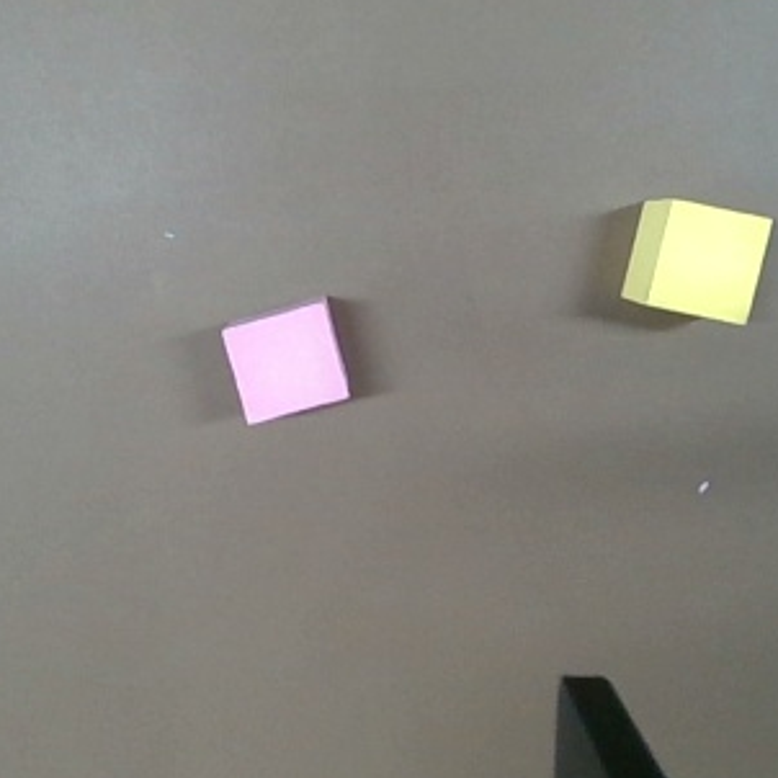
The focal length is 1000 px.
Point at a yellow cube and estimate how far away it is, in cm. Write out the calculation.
Location: (704, 261)
Edge pixels: (630, 246), (761, 274)
Apparent span = √((761 - 630)² + (274 - 246)²) = 134 px
Real span ≈ 7.7 cm
Distance = focal length × real span / apparent span = 1000 × 7.7 / 134 = 57.5 cm
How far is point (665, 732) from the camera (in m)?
0.675
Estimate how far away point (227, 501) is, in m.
0.661
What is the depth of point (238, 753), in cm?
68.2
